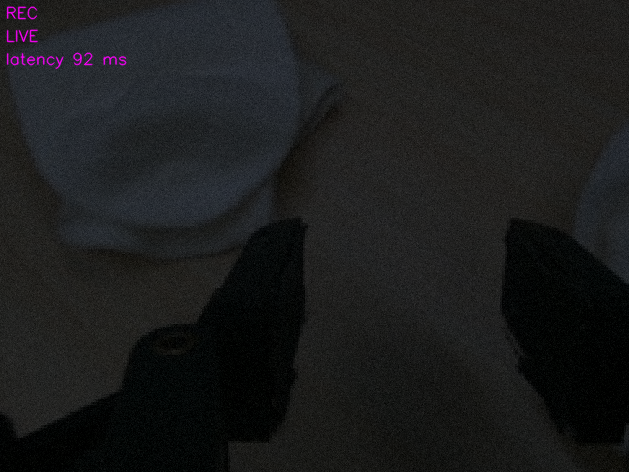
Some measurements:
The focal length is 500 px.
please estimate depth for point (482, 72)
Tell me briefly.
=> The camera sees point (482, 72) at a depth of 17.2 cm.
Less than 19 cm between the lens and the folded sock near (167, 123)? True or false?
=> true
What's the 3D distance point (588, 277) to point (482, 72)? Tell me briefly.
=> Measured point to point, point (588, 277) and point (482, 72) are 12.3 cm apart.
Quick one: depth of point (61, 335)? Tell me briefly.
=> From the viewpoint of this photo, point (61, 335) is 13.8 cm away.
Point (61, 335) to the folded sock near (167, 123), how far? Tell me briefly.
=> A straight line from point (61, 335) to the folded sock near (167, 123) would be 6.3 cm long.
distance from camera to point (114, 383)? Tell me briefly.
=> Along the camera's viewing axis, point (114, 383) is 13.0 cm out.
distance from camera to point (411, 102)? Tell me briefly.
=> From the viewpoint of this photo, point (411, 102) is 16.8 cm away.
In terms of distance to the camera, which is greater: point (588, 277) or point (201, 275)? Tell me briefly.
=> Of point (588, 277) and point (201, 275), the camera is farther from point (201, 275).
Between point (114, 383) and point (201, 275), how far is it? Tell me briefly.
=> From point (201, 275) to point (114, 383) it is 3.4 cm.
